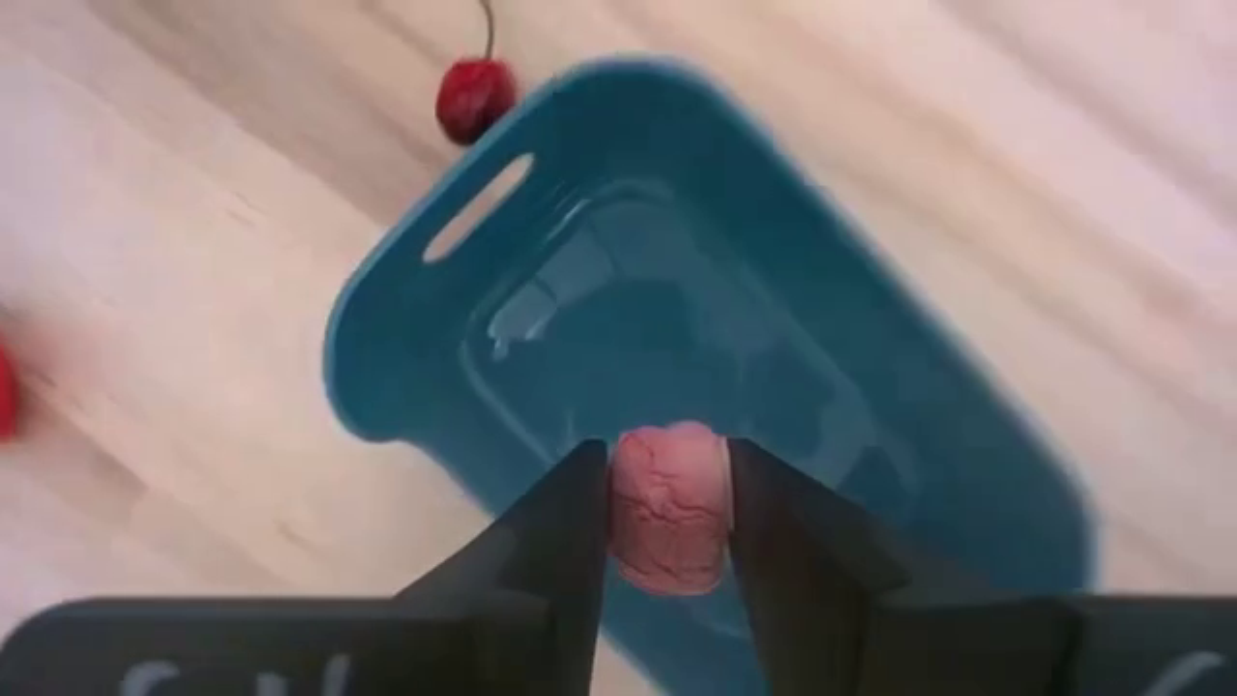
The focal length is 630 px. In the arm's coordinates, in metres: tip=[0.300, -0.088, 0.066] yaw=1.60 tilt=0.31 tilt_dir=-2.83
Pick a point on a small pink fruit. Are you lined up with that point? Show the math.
Small pink fruit: at (669, 507)
Where the gripper would land: (674, 459)
Gap right in the picture ≈ -0.001 m
Gap up in the picture ≈ -0.004 m
Picture right, in the arm's axes = (cos(yaw), sin(yaw)) = (cos(1.60), sin(1.60)) = (-0.029, 1.000)
Picture up, in the arm's axes = (-sin(yaw), cos(yaw)) = (-1.000, -0.029)
Move = gap right × picture right + gap up × picture up = -0.001 × (-0.029, 1.000) + (-0.004) × (-1.000, -0.029) = (0.004, -0.001) m
Target = tip + move = (0.300, -0.088) + (0.004, -0.001) = (0.304, -0.089) m
Length of the move = √(0.004² + (-0.001)²) = 0.004 m
Lined up (within 0.02 m)? 0.004 < 0.02, so yes
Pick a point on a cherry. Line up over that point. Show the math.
Cherry: at (474, 95)
Where the gripper would land: (674, 459)
Gap right in the picture ≈ -0.053 m
Gap up in the picture ≈ 0.083 m
Picture right, in the arm's axes = (cos(yaw), sin(yaw)) = (cos(1.60), sin(1.60)) = (-0.029, 1.000)
Picture up, in the arm's axes = (-sin(yaw), cos(yaw)) = (-1.000, -0.029)
Move = gap right × picture right + gap up × picture up = -0.053 × (-0.029, 1.000) + 0.083 × (-1.000, -0.029) = (-0.081, -0.055) m
Target = tip + move = (0.300, -0.088) + (-0.081, -0.055) = (0.219, -0.143) m
Length of the move = √((-0.081)² + (-0.055)²) = 0.098 m
Lined up before the move (within 0.02 m)? 0.098 ≥ 0.02, so no
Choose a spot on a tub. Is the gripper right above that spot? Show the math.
Tub: at (582, 271)
Where the gripper would land: (674, 459)
Gap right in the picture ≈ -0.026 m
Gap up in the picture ≈ 0.037 m
Picture right, in the arm's axes = (cos(yaw), sin(yaw)) = (cos(1.60), sin(1.60)) = (-0.029, 1.000)
Picture up, in the arm's axes = (-sin(yaw), cos(yaw)) = (-1.000, -0.029)
Move = gap right × picture right + gap up × picture up = -0.026 × (-0.029, 1.000) + 0.037 × (-1.000, -0.029) = (-0.036, -0.027) m
Target = tip + move = (0.300, -0.088) + (-0.036, -0.027) = (0.264, -0.115) m
Length of the move = √((-0.036)² + (-0.027)²) = 0.045 m
Lined up (within 0.02 m)? 0.045 ≥ 0.02, so no
